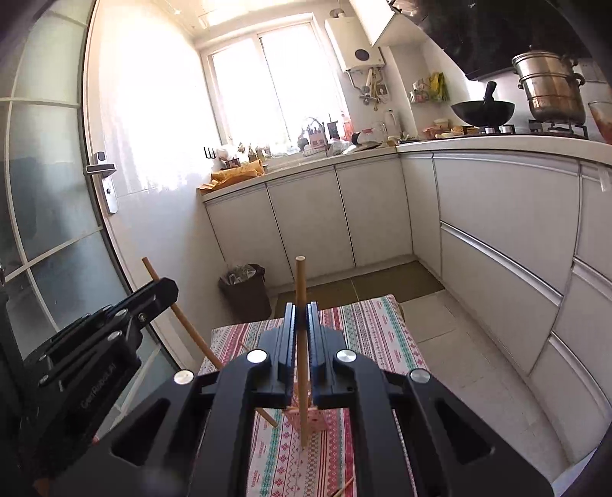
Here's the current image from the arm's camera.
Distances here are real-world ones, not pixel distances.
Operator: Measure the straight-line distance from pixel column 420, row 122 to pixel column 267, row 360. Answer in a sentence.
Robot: That's roughly 1.78 m.
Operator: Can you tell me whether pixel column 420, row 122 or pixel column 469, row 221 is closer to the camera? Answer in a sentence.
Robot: It's pixel column 469, row 221.
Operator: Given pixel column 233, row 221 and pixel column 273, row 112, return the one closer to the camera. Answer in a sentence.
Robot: Pixel column 233, row 221 is closer.
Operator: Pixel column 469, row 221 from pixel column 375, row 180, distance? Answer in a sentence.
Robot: It's about 0.67 m.
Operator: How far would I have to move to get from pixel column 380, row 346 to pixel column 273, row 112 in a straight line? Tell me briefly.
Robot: Roughly 1.91 m.
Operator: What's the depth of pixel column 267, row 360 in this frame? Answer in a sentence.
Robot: That's 0.08 m.
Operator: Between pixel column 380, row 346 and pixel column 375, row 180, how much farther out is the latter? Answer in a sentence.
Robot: My estimate is 0.73 m.
